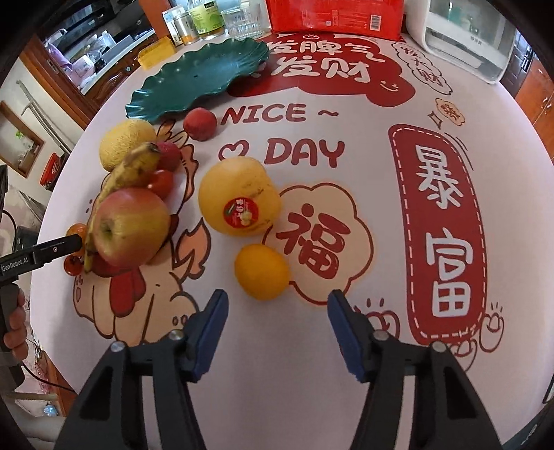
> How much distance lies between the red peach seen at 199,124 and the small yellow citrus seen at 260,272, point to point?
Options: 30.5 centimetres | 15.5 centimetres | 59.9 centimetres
15.5 centimetres
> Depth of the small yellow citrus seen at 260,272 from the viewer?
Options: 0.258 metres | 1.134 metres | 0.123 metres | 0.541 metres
0.123 metres
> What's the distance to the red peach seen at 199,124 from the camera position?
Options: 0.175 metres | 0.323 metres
0.175 metres
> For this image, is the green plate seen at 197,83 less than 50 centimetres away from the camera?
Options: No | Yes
Yes
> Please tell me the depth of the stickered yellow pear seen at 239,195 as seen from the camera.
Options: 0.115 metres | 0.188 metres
0.115 metres
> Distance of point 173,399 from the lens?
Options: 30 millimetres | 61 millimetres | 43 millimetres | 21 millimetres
43 millimetres
